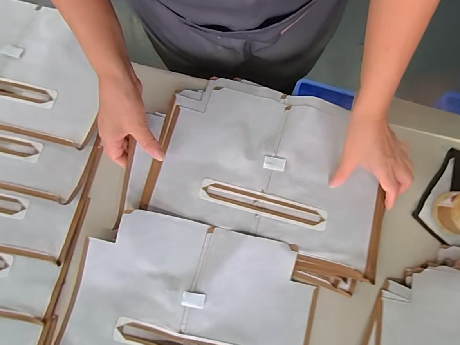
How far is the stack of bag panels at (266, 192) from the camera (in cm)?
46.8
